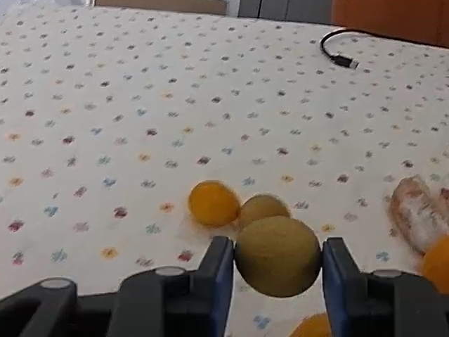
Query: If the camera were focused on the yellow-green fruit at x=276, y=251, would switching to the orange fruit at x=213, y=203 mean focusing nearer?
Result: No
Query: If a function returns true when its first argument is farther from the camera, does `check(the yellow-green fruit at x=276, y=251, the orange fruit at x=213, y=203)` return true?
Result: No
